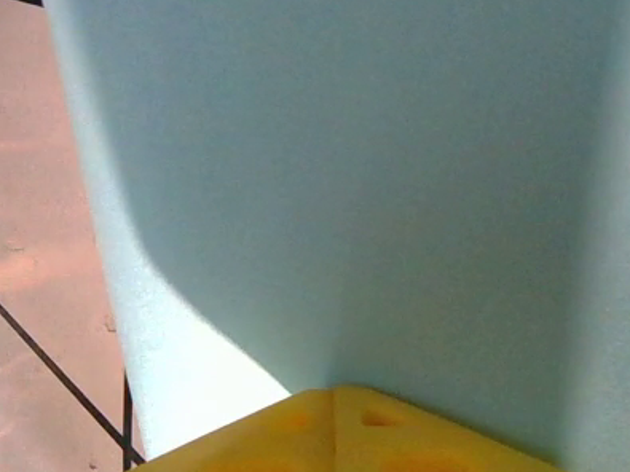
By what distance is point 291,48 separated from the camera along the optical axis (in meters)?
0.08

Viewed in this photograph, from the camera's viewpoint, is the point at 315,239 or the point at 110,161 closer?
the point at 315,239

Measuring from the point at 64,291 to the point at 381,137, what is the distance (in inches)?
4.62

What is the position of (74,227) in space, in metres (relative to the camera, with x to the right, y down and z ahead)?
(-0.058, -0.002, 0.153)

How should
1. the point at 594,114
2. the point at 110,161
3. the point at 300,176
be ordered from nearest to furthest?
the point at 594,114 < the point at 300,176 < the point at 110,161

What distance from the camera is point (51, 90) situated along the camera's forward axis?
147mm

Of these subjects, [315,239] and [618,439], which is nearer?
[618,439]

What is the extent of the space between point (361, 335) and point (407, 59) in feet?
0.12

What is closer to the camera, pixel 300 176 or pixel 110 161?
pixel 300 176

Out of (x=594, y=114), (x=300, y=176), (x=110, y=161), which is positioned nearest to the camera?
(x=594, y=114)

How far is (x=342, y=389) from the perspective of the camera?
8.9 centimetres

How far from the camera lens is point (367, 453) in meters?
0.07

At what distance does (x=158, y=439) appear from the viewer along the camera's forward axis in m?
0.14

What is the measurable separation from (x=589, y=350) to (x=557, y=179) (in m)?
0.02

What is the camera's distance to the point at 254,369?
0.11m

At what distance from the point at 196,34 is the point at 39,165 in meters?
0.09

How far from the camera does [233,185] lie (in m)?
0.10

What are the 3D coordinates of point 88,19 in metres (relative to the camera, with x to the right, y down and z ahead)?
(-0.042, -0.040, 0.115)

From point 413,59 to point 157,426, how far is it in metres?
0.10

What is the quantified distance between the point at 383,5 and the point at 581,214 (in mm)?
32

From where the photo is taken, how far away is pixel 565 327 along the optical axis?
0.07m

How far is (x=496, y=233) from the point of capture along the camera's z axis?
7.0 centimetres

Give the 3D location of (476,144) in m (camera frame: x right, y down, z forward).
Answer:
(0.018, -0.010, 0.068)
